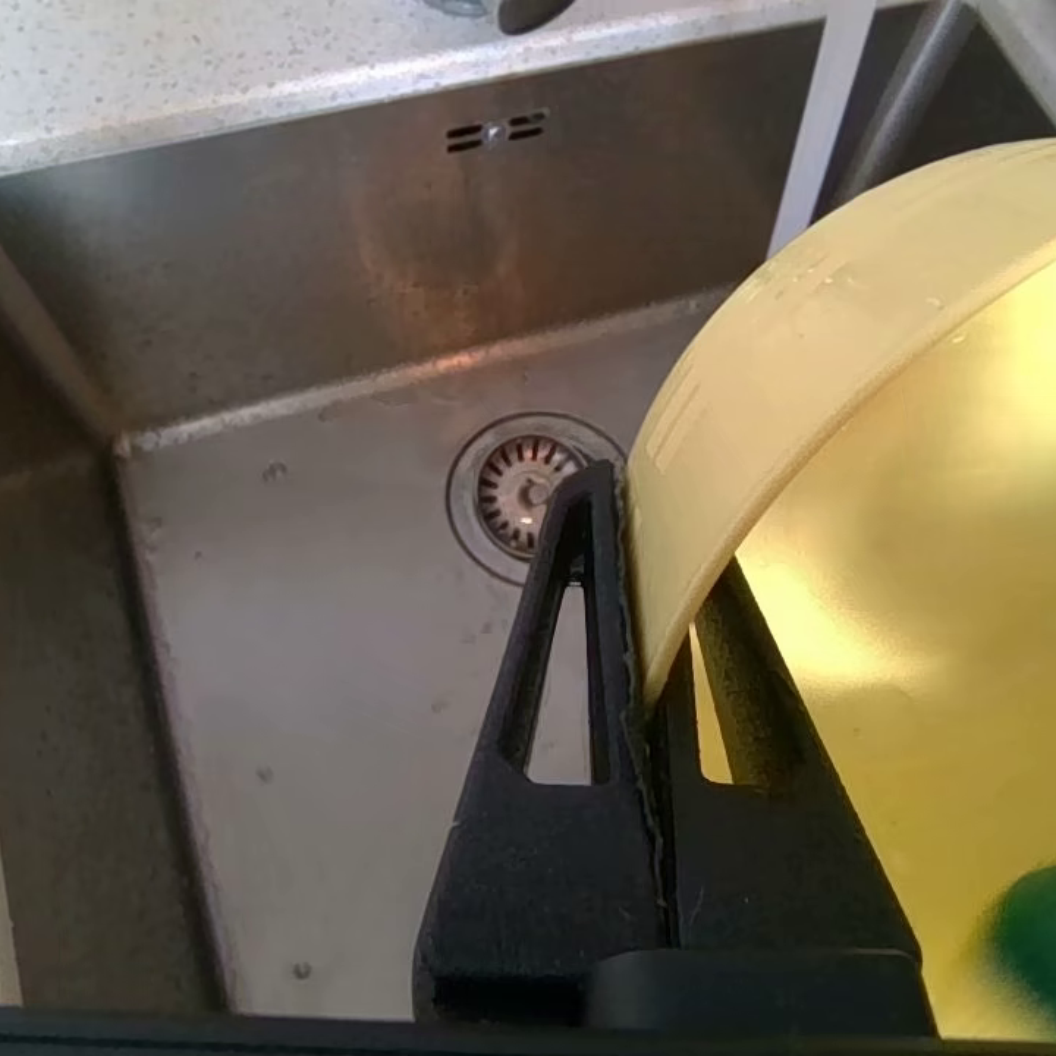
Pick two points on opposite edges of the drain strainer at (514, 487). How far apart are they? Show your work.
Real size ~ 10.5 cm
Edge pixels: (465, 548), (571, 418)
Apparent size = sqrt((571 - 465)**2 + (548 - 418)**2) = 168 px
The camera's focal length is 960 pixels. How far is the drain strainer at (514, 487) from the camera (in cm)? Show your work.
Depth = focal length * real size / apparent size = 960 * 10.5 / 168 = 60.0 cm
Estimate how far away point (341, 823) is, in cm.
48.9
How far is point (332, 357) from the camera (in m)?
0.55
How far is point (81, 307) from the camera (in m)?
0.45
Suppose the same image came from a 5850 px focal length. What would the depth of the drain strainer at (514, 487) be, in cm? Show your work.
Depth = focal length * real size / apparent size = 5850 * 10.5 / 168 = 365.6 cm
